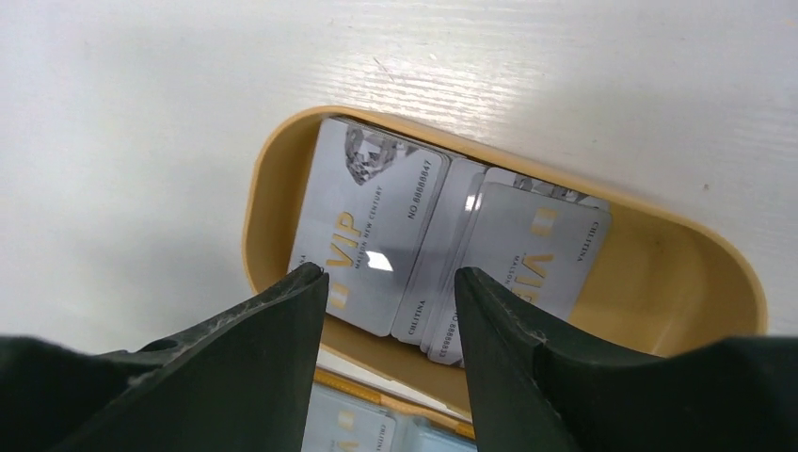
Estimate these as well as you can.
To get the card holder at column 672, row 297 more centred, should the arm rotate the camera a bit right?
yes
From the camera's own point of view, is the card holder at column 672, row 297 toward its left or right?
right
